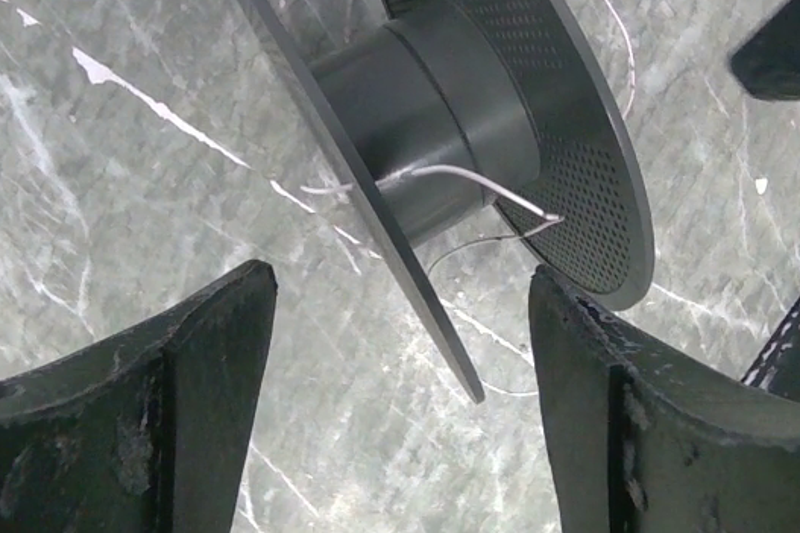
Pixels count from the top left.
**Question:** The black two-flanged spool is how far from the camera in cm? Reply in plain English.
**Answer:** Close to 21.9 cm.

**Question:** Tell me if the tool tip is pointed at the black two-flanged spool with no more than 1 cm of miss.
**Answer:** no

